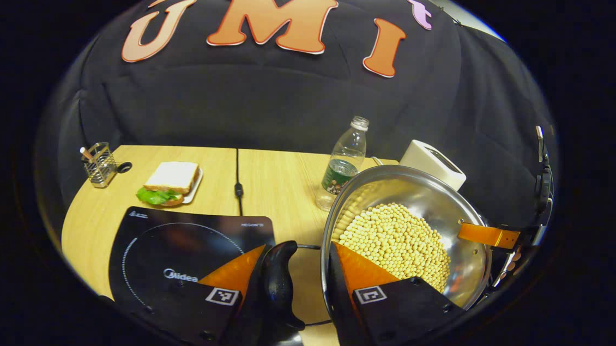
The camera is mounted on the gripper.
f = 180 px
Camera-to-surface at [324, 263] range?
10.9 centimeters.

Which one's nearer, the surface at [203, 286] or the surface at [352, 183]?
The surface at [203, 286].

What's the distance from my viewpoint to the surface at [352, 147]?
31.1 centimeters.

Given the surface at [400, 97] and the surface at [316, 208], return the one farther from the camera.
The surface at [400, 97].

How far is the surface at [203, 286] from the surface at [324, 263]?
8.2 centimeters.

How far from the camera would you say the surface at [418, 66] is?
43.8 centimeters.

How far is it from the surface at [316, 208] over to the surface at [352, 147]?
21.1 centimeters.

